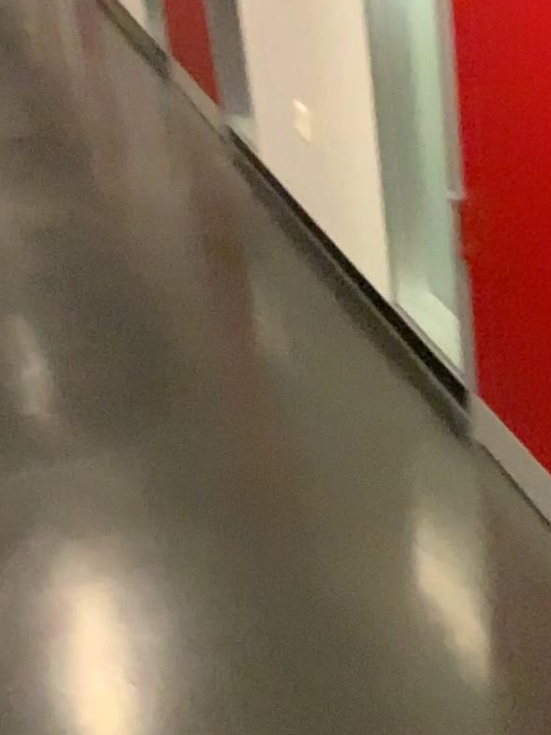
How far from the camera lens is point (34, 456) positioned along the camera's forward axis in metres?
3.08

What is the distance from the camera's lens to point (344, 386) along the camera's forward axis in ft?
10.5

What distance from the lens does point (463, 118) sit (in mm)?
2588

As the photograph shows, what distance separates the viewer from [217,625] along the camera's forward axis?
2440 mm

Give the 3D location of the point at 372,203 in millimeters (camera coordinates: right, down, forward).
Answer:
(221, -373, 3443)

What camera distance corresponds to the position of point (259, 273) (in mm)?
3872

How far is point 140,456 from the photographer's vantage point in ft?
9.91

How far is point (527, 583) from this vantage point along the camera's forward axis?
2423mm

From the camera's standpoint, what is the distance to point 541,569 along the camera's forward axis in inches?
96.5

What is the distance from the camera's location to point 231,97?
4.87m
